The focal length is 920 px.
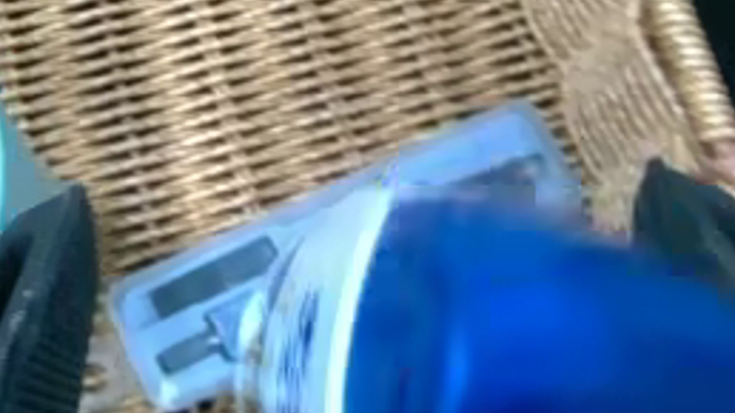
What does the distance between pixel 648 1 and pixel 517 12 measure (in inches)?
2.48

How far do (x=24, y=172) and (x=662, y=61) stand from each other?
0.144 m

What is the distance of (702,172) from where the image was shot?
21.0 centimetres

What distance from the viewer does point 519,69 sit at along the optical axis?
0.896ft

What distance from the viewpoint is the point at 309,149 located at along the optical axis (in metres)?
0.261

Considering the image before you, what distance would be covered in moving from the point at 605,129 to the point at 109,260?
136 millimetres

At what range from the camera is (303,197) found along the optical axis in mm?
252

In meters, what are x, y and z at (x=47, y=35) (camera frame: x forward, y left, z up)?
(0.262, 0.093, 0.050)

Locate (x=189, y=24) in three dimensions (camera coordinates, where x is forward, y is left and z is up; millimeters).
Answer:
(268, 53, 53)

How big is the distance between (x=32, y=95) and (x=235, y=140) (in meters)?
0.060

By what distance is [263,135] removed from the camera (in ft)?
0.855

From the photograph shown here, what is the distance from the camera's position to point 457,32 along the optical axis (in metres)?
0.275

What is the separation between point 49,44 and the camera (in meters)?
0.262

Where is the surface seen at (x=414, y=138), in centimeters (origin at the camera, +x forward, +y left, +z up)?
(26.4, -1.3, 1.9)

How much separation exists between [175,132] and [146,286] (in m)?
0.050

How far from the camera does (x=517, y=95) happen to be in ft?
0.889

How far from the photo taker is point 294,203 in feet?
0.820
